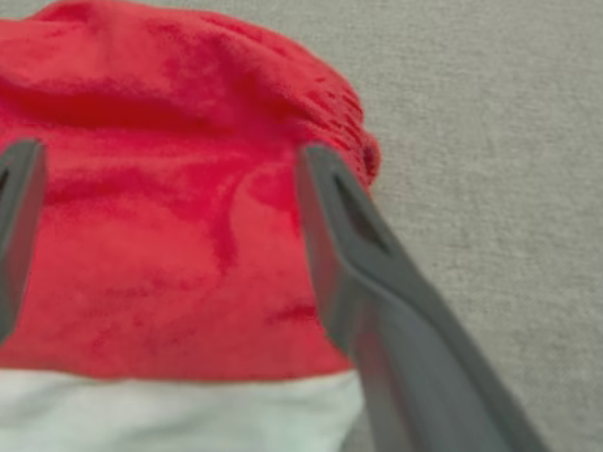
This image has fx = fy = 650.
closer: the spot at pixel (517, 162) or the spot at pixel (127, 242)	The spot at pixel (127, 242).
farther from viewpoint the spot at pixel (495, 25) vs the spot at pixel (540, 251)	The spot at pixel (495, 25).
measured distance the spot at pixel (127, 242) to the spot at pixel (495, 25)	7.8 inches.
